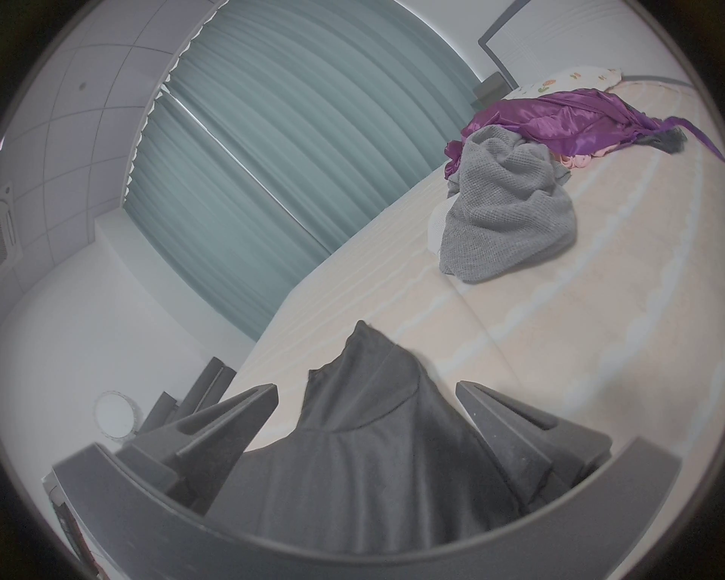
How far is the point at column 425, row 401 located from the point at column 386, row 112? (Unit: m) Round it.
Approx. 1.54 metres
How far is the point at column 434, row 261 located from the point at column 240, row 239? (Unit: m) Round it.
Approx. 1.82 metres
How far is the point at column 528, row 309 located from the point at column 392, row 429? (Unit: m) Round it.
Approx. 0.15 metres
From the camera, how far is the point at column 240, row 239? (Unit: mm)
Approx. 1581 millimetres
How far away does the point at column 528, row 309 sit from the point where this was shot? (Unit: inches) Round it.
Approx. 5 inches
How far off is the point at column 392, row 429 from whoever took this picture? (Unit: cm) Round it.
Approx. 14 centimetres
